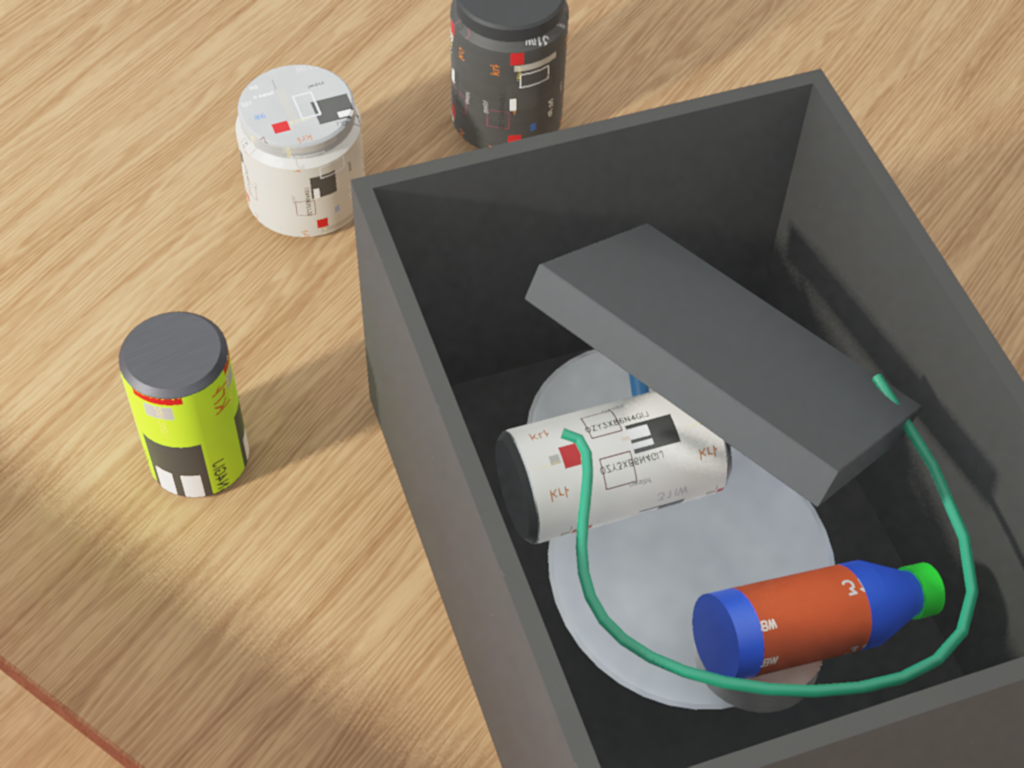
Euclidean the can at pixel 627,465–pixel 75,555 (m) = 0.378
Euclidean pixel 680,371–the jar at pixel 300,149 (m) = 0.377
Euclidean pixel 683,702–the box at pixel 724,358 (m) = 0.192
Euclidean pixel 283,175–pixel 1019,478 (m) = 0.544
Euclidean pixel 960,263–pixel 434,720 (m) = 0.526
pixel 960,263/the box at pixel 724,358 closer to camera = box at pixel 724,358
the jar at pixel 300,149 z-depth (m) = 1.098
